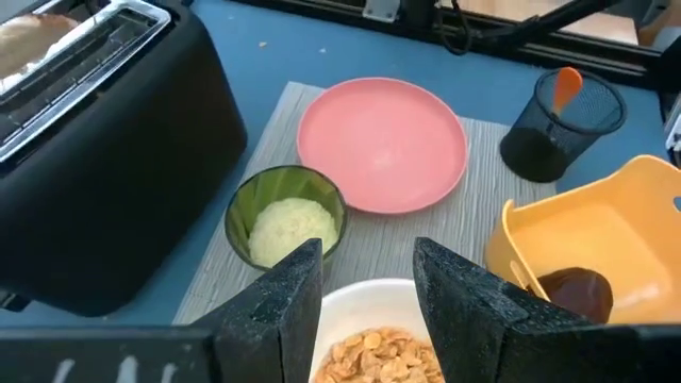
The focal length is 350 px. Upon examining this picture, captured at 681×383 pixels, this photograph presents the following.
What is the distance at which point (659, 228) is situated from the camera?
353 millimetres

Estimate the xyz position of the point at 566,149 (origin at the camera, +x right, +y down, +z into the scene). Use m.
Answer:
(0.238, -0.048, 0.363)

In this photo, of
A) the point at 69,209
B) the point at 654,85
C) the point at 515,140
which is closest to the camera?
the point at 69,209

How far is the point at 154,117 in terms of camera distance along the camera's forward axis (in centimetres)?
25.8

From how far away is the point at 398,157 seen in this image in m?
0.420

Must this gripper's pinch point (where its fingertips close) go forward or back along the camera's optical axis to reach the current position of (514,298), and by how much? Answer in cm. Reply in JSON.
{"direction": "back", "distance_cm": 4.3}

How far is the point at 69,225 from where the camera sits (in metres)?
0.228

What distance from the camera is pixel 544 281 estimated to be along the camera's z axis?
316 mm

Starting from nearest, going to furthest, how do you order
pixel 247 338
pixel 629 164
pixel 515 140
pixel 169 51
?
1. pixel 247 338
2. pixel 169 51
3. pixel 629 164
4. pixel 515 140

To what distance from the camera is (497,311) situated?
62mm

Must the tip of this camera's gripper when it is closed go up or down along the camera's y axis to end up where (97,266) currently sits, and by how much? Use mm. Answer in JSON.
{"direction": "down", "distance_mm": 37}

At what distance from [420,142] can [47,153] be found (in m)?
0.358

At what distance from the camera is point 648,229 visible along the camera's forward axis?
362mm

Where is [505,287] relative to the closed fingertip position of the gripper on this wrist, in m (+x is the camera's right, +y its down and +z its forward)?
(0.024, 0.000, -0.038)

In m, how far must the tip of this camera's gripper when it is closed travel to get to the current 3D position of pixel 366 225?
0.273

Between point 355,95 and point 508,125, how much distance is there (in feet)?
0.690

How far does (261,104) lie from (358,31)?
0.692 ft

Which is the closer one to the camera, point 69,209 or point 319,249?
point 319,249

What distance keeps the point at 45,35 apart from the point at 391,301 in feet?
1.049

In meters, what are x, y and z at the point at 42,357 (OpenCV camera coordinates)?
(-0.031, 0.017, 0.036)

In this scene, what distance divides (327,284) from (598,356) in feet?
1.049

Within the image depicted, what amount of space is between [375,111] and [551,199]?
228 millimetres

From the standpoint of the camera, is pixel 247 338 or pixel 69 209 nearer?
pixel 247 338

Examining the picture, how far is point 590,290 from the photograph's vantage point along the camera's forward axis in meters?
0.291

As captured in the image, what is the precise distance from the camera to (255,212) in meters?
0.299

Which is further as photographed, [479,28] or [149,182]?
[479,28]

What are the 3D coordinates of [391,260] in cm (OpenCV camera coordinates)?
(5.0, 6.9, 36.3)
